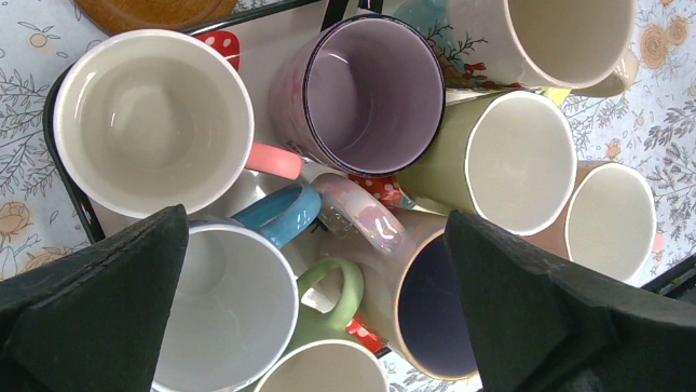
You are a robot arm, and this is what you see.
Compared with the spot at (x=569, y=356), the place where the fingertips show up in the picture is higher.
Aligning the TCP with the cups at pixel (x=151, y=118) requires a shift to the left.
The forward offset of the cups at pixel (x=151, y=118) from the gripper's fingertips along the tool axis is 0.127m.
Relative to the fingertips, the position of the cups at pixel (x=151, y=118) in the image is higher.
